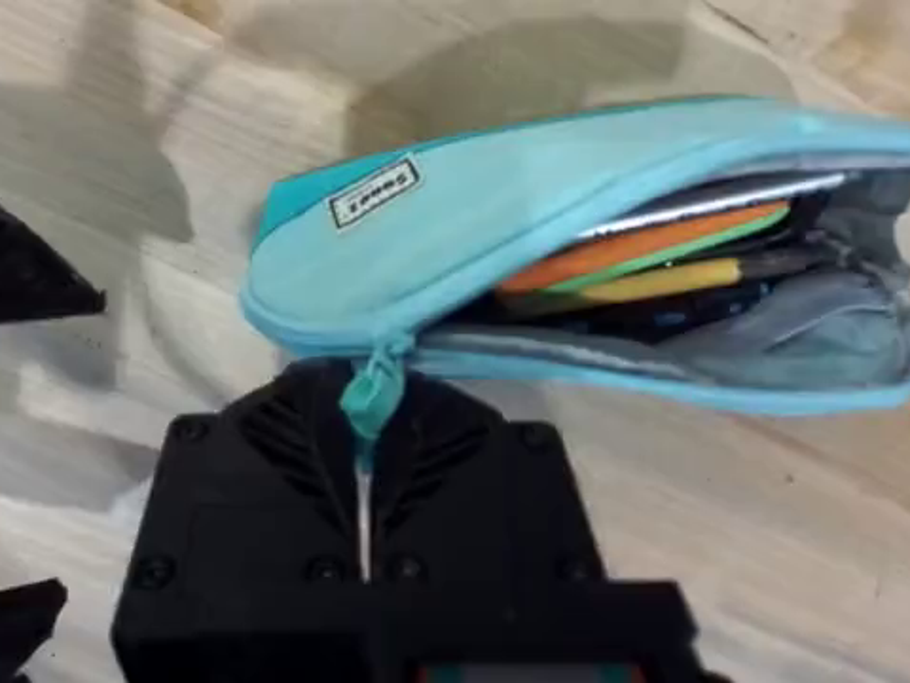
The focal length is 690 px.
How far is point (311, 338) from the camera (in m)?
0.22
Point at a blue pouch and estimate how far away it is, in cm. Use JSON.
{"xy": [399, 228], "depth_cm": 22.4}
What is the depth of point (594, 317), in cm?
26.9
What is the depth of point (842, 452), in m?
0.32
